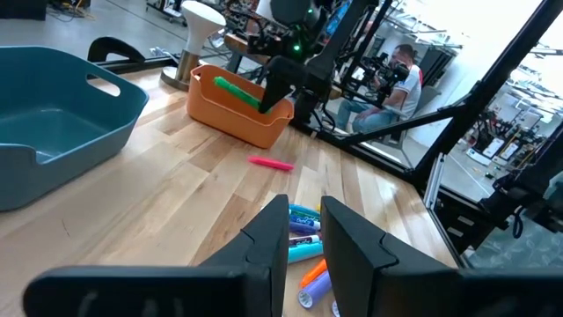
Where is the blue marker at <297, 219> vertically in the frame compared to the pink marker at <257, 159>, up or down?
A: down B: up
A: down
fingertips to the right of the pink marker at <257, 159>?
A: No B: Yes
B: Yes
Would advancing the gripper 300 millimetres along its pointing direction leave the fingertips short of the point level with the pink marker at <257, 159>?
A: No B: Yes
B: Yes
